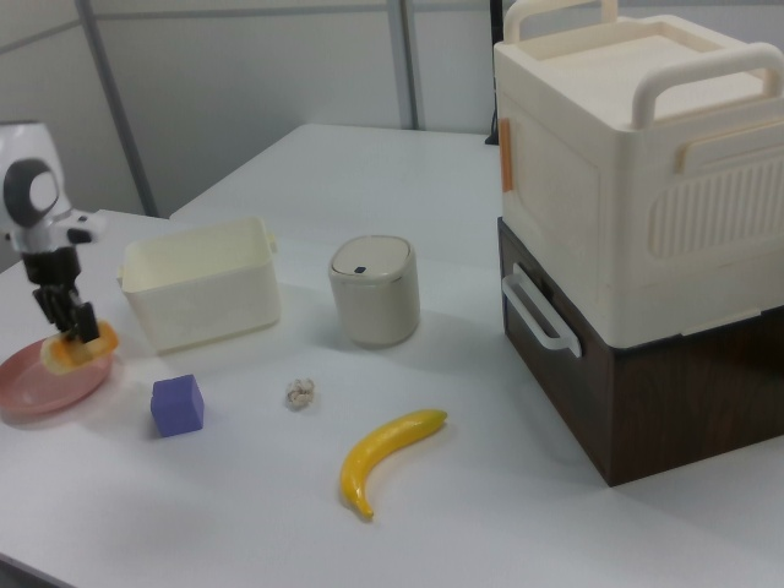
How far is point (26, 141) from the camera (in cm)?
98.4
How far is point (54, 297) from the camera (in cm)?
110.0
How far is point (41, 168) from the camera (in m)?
0.974
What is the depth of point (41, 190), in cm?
96.7
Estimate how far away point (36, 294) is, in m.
1.151
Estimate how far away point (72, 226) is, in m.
1.051
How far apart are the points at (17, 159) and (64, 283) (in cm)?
20.6
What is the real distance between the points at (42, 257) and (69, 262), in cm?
3.7
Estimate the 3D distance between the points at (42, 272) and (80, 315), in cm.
8.0
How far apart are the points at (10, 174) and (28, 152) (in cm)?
6.5
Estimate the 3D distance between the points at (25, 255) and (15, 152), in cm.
17.7
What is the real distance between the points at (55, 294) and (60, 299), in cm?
1.0
